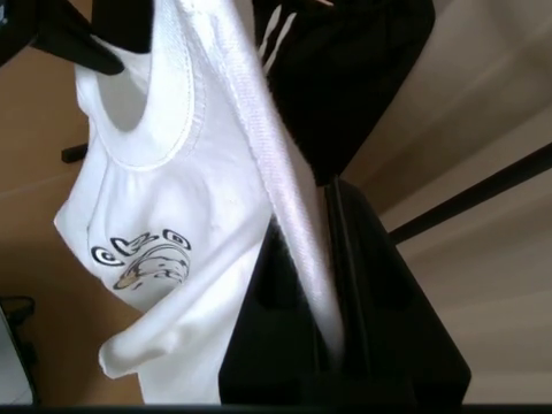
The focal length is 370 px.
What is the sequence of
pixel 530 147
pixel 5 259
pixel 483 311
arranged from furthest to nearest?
pixel 5 259
pixel 483 311
pixel 530 147

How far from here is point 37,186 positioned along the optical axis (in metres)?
1.15

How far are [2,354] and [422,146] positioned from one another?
37.44 inches

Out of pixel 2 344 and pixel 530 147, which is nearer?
pixel 530 147

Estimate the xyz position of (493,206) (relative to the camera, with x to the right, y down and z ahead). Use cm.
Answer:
(36.6, -0.1, 60.6)

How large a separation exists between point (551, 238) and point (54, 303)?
1.17m

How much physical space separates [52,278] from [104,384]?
1.081ft

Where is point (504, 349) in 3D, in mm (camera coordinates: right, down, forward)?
(446, 277, 701)

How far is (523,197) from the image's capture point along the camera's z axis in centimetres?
55.2

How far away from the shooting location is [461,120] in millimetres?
597

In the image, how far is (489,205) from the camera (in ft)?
2.02

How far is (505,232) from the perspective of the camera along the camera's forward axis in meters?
0.61

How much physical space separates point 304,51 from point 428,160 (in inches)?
12.07

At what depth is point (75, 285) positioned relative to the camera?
109.1 cm

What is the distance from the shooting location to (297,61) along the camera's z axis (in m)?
0.63

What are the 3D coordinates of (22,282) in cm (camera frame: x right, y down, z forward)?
(-69.6, 20.7, 104.4)

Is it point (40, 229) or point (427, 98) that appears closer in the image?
point (427, 98)

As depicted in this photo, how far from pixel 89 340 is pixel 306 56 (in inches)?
37.37

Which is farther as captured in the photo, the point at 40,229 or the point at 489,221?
the point at 40,229

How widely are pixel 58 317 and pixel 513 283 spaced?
1.11 meters

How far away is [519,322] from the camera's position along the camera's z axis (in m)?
0.65

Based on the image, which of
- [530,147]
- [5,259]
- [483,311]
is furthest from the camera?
[5,259]

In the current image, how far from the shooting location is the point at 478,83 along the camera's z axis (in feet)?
1.79
